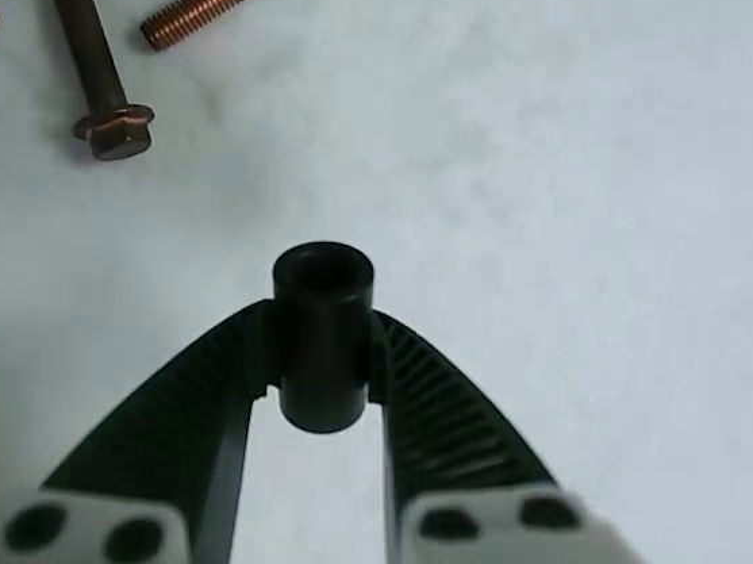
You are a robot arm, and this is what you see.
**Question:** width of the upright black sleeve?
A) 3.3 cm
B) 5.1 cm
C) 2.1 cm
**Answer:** C

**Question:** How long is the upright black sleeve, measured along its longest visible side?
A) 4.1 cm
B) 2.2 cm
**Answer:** A

